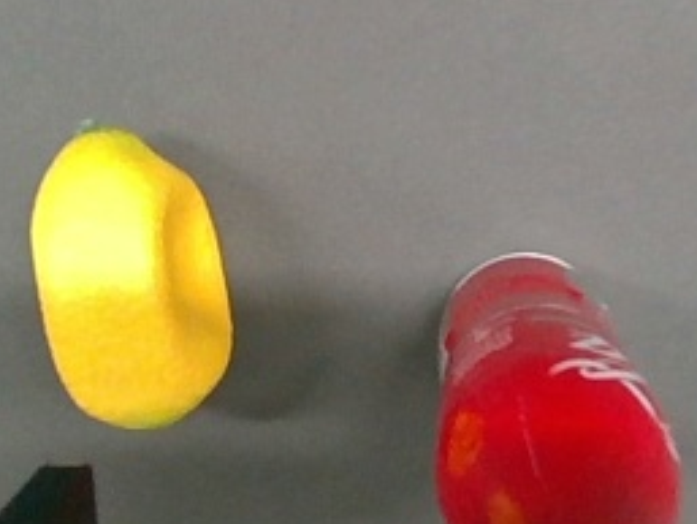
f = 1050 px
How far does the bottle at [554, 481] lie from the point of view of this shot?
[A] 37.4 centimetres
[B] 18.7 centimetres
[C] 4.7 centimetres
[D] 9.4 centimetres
B

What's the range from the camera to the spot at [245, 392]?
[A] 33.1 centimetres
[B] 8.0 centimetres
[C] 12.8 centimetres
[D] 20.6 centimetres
A

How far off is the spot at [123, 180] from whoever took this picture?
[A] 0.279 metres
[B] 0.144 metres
A

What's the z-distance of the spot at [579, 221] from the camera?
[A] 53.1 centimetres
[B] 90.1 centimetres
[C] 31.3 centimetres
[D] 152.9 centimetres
C

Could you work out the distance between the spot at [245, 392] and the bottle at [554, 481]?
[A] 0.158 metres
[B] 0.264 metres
A

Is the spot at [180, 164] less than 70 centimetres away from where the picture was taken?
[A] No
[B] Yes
B

